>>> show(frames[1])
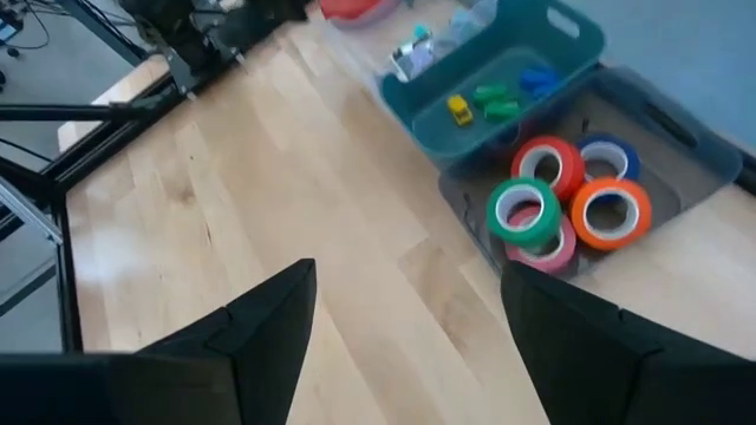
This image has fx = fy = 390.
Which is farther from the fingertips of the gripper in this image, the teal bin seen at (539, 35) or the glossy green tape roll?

The teal bin

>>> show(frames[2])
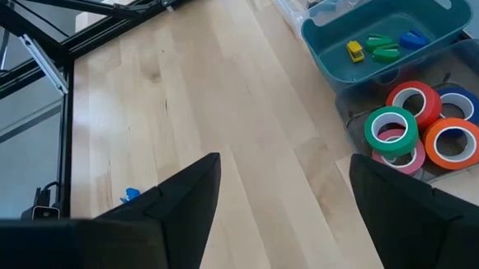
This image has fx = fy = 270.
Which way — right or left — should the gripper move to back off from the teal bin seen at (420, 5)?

Left

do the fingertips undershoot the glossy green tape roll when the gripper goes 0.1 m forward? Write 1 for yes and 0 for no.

1

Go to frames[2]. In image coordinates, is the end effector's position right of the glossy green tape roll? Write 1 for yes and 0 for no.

0

